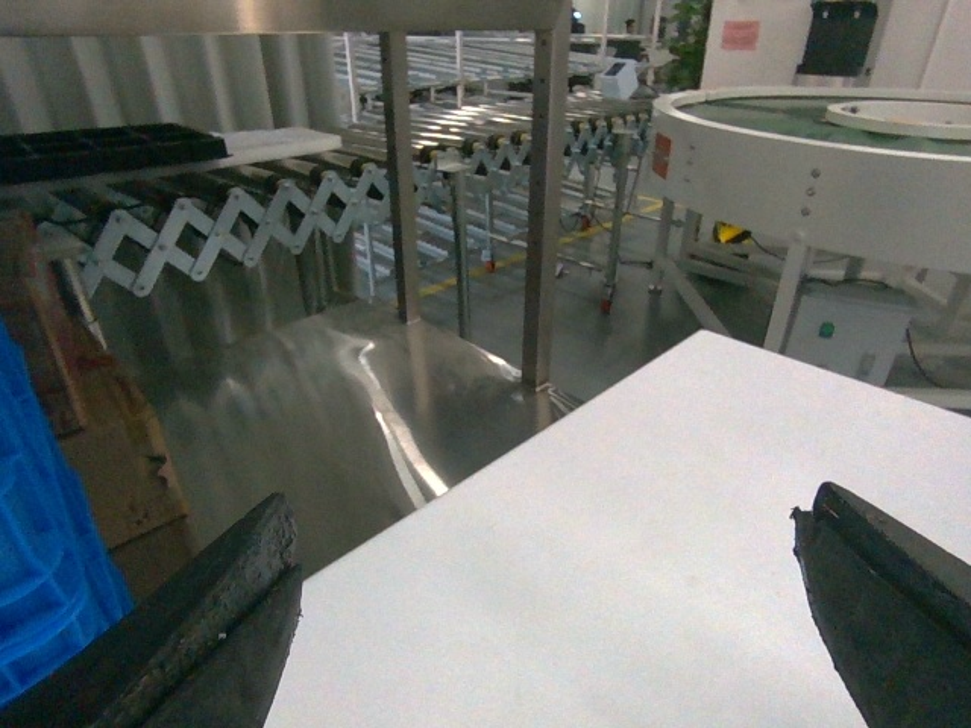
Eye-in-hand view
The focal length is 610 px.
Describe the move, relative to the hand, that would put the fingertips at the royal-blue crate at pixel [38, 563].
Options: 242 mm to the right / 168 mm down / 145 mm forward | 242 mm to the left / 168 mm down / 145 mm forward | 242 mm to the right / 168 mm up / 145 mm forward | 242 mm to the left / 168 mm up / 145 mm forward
242 mm to the left / 168 mm down / 145 mm forward

